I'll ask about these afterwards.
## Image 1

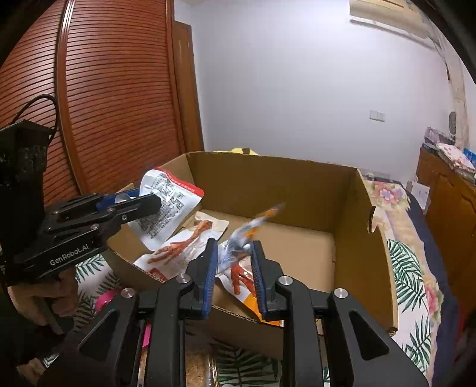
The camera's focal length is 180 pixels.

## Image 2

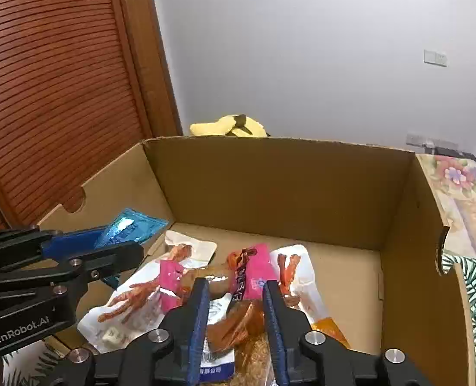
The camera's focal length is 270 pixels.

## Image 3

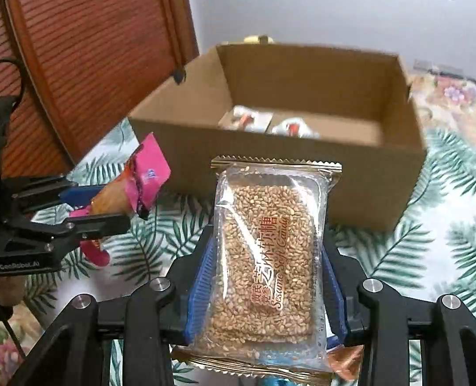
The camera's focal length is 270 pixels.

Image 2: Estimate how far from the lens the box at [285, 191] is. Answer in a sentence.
From the look of it, the box at [285, 191] is 0.276 metres from the camera.
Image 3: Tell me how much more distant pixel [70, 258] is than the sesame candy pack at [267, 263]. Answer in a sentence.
Along the optical axis, pixel [70, 258] is offset behind the sesame candy pack at [267, 263] by 0.203 metres.
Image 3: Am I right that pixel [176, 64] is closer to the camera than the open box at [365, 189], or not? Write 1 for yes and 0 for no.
0
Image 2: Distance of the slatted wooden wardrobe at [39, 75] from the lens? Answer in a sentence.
From where the picture was taken, the slatted wooden wardrobe at [39, 75] is about 0.606 metres away.
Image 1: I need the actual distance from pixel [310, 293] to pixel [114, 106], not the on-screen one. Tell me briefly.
distance from pixel [310, 293] to pixel [114, 106] is roughly 0.955 metres
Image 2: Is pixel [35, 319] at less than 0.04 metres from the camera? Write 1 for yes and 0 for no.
0
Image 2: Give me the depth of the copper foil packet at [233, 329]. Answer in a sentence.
Seen from the camera, the copper foil packet at [233, 329] lies at a depth of 0.173 metres.
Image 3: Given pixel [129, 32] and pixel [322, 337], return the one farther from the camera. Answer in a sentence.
Of pixel [129, 32] and pixel [322, 337], the one farther from the camera is pixel [129, 32].
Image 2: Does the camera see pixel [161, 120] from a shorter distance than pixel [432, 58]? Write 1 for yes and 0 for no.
0
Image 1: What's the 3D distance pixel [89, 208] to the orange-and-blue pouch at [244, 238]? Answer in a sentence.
distance from pixel [89, 208] to the orange-and-blue pouch at [244, 238] is roughly 0.161 metres
